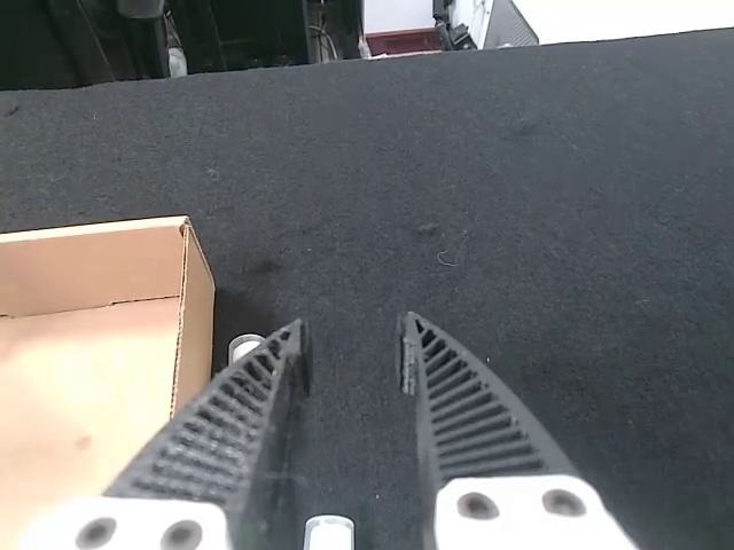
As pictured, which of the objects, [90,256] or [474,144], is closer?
[90,256]

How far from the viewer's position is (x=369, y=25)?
1.720 meters

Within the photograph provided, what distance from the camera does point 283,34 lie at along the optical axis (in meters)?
1.448

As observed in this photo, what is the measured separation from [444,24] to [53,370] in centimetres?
176.2

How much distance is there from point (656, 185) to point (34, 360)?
0.341 meters

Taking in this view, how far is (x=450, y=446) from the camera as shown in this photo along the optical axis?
0.310ft

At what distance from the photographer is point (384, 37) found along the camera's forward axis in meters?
1.773

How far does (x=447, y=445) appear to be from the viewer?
9.5 centimetres

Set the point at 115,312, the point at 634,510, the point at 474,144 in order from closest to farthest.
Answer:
the point at 634,510 < the point at 115,312 < the point at 474,144

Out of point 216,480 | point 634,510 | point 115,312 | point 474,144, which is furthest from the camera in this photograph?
point 474,144

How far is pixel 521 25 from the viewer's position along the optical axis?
123.7 centimetres

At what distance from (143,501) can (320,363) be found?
15.9 cm

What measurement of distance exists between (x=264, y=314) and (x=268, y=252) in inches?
1.58

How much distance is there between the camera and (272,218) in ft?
0.972

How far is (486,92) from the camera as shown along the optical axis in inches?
14.36

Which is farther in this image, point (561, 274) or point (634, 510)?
point (561, 274)

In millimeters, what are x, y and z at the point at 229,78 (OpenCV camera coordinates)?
(-97, -142, 386)

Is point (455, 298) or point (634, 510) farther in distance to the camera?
point (455, 298)

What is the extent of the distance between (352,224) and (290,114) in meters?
0.113

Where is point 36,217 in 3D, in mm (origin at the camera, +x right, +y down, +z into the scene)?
(-189, -30, 304)

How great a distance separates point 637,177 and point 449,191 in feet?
0.365

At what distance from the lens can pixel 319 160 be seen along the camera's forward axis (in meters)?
0.326

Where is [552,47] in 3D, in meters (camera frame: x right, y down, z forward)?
(0.146, -0.169, 0.396)
